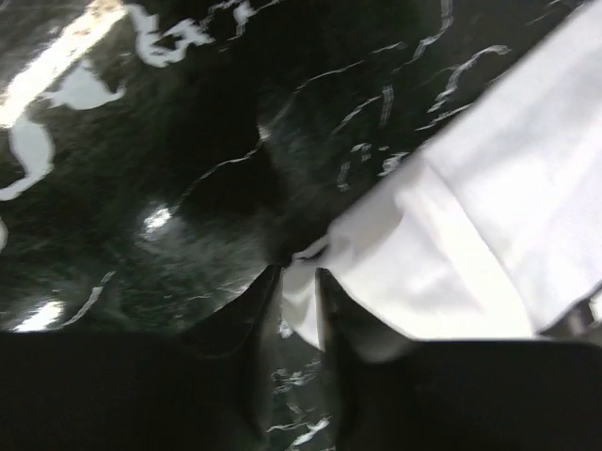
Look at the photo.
The nearer to the camera, of point (400, 111) and point (196, 30), is point (196, 30).
In this image, the depth of point (483, 249) is roughly 8.2 in.
The distance between the camera and point (198, 303) comes out to 7.1 in.
Seen from the camera, point (344, 324) lies at a depth of 3.4 in.
The range from the camera to point (420, 388) is 1.3 in.
Point (404, 169) lies at a distance from point (198, 303) of about 4.7 in.
Point (483, 249) and point (400, 111) are 3.9 in apart.
Point (404, 169) is at a depth of 6.8 in.
